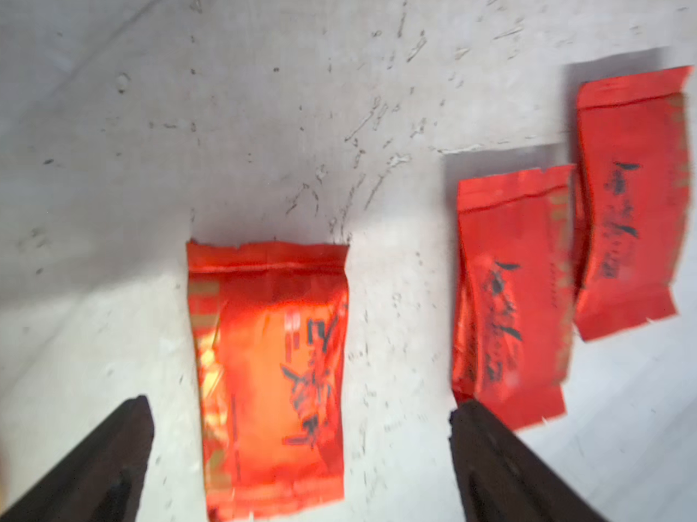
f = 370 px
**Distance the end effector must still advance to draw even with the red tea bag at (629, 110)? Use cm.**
Something like 9.2 cm.

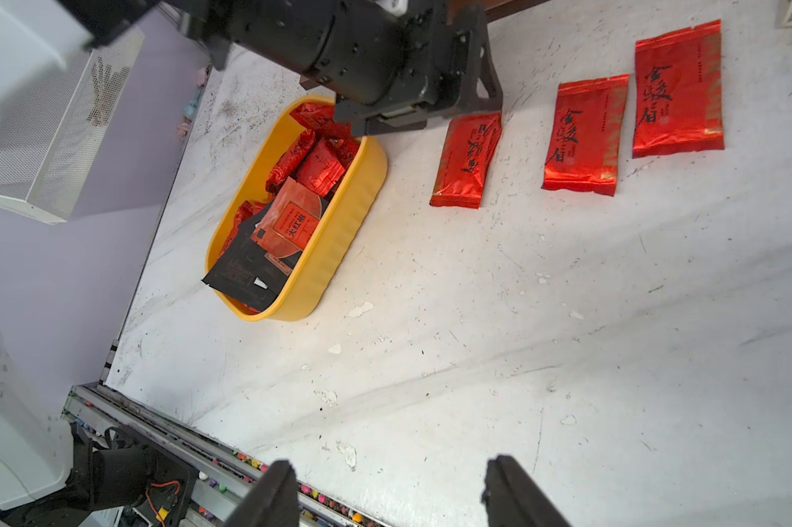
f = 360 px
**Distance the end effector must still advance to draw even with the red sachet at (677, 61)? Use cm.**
Something like 25.8 cm.

